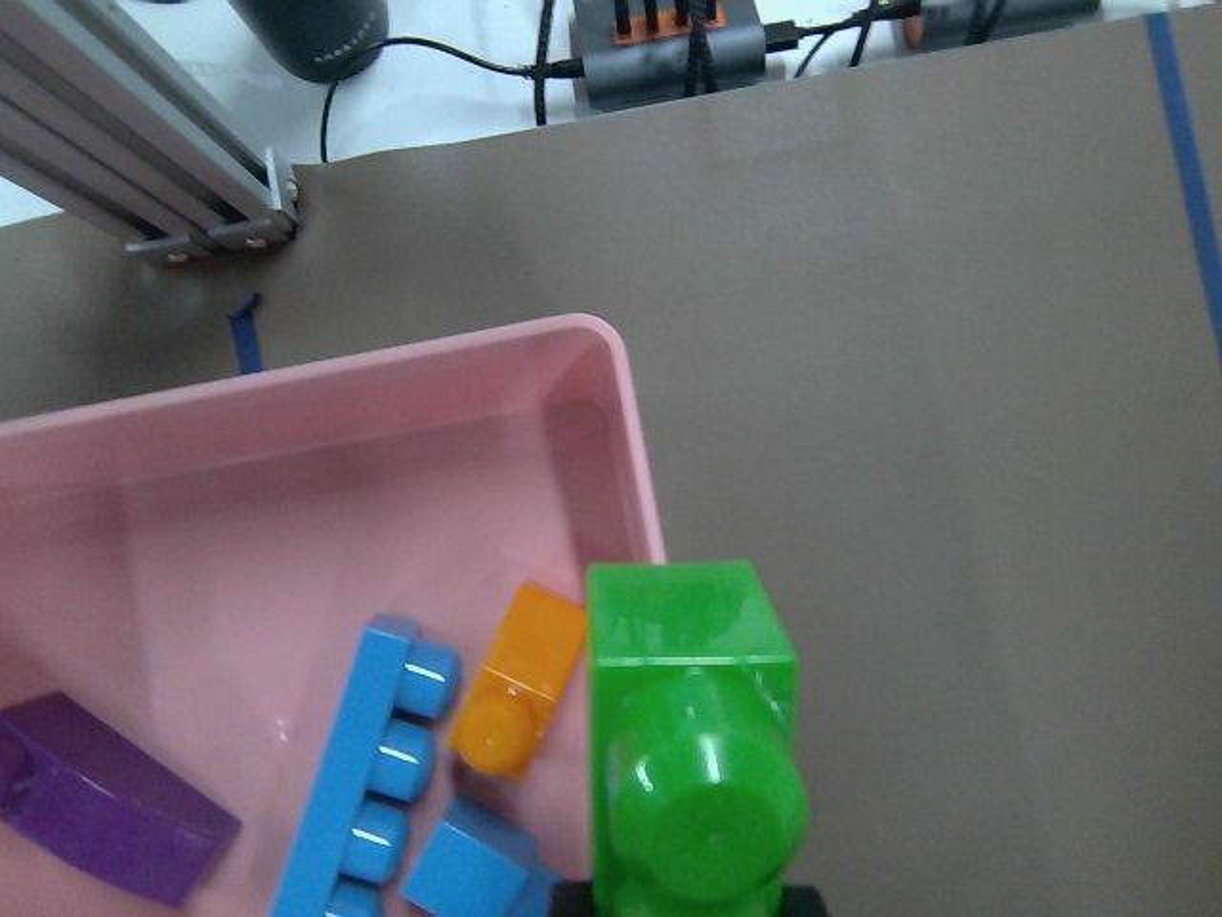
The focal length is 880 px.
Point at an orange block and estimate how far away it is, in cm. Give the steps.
Location: (537, 648)
Opposite edges: (479, 770), (560, 599)
Span in the image = √((560 - 479)² + (770 - 599)²) = 189 px
Real span ≈ 7.0 cm
Depth = focal length · real span / span in the image = 880 · 7.0 / 189 = 32.6 cm
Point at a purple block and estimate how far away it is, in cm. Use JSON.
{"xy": [83, 791], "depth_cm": 32.4}
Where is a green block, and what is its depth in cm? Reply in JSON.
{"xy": [697, 797], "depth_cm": 10.5}
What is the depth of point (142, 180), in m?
0.303
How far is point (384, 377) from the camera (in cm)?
28.5
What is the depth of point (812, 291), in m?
0.367
